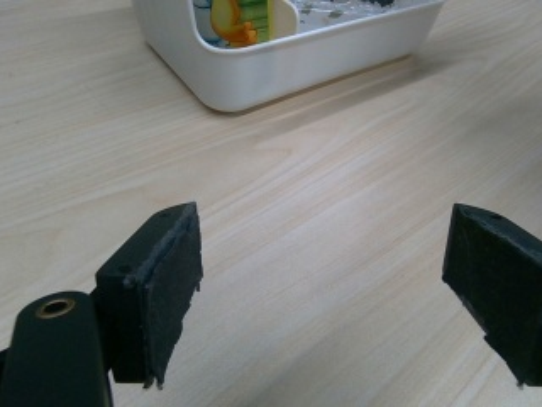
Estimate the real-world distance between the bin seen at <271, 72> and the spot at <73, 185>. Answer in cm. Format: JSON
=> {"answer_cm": 13.2}
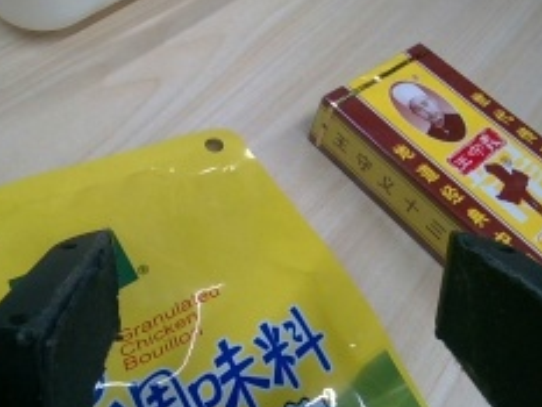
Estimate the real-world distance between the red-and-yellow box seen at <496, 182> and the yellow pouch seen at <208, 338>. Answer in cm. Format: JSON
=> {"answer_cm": 11.4}
